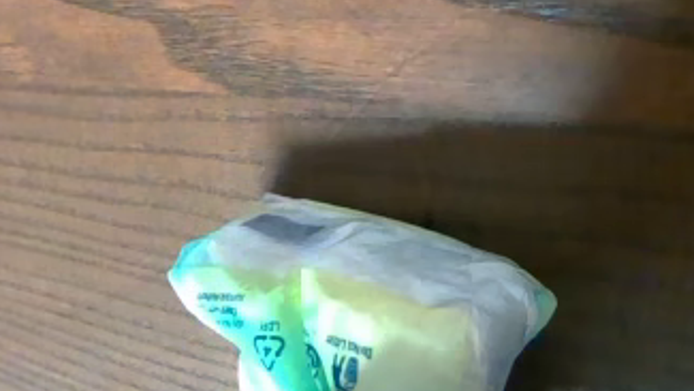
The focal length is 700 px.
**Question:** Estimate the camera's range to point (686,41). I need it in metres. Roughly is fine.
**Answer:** 0.08 metres

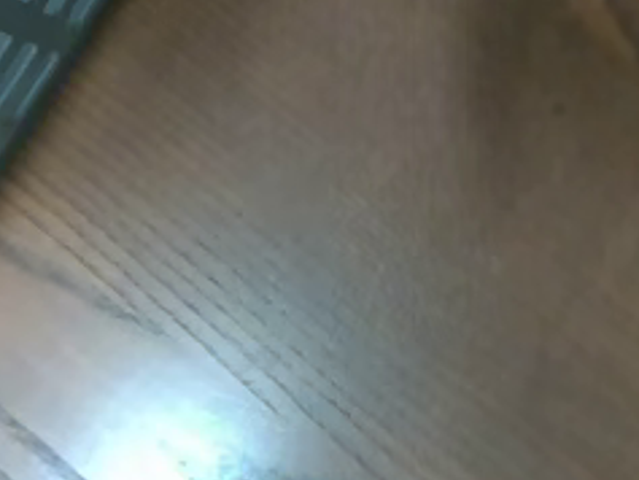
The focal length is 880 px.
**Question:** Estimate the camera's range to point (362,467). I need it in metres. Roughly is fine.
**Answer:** 0.33 metres

